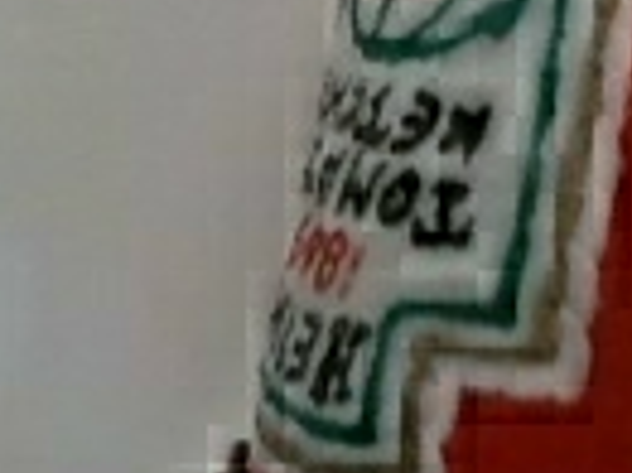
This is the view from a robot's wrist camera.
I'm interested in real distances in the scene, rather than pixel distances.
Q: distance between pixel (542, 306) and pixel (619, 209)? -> approx 1.0 cm
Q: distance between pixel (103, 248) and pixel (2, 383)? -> approx 2.3 cm
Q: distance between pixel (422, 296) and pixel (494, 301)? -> approx 0.7 cm
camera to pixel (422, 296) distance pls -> It's about 12.7 cm away.
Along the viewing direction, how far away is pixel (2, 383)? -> Pixel (2, 383) sits about 19.9 cm away.
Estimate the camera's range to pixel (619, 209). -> Maybe 11.9 cm.
